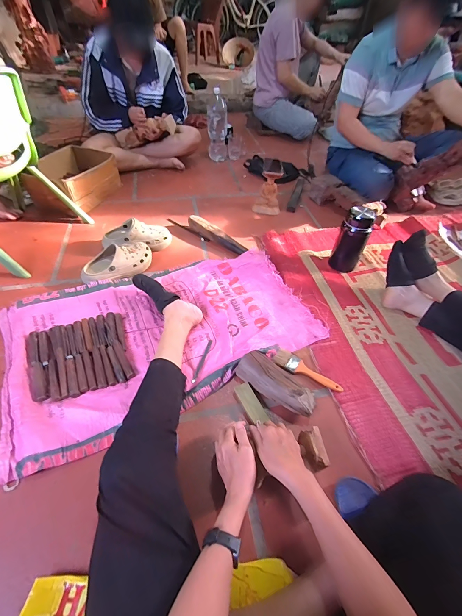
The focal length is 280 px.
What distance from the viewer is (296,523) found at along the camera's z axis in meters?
0.527

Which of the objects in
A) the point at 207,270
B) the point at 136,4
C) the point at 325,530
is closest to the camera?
the point at 325,530

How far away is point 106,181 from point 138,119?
0.370m

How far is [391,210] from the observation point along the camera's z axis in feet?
4.277

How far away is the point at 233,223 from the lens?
47.02 inches

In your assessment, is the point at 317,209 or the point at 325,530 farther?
the point at 317,209

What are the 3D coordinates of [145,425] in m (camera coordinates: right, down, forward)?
(-0.156, 0.214, 0.508)

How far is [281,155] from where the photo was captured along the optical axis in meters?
1.839

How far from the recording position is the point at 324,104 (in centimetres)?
182.9

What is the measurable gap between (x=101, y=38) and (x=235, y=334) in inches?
56.77

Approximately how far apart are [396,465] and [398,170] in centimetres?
117.5

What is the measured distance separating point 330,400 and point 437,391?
11.27 inches

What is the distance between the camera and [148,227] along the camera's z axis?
1.009 m

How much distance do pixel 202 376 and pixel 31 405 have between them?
38.4cm

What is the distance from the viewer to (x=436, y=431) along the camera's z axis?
0.641 metres

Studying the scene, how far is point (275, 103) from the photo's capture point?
1784 millimetres

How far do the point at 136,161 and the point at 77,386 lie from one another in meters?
1.238

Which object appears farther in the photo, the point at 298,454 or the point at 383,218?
the point at 383,218

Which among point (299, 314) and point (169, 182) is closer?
point (299, 314)

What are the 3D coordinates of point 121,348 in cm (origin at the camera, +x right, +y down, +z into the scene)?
(-28.5, 10.7, 72.8)

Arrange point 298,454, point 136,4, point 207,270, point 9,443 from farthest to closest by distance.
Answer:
point 136,4 > point 207,270 > point 9,443 > point 298,454

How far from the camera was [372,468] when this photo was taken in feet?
1.896

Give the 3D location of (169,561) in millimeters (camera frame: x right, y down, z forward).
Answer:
(-84, 347, 382)
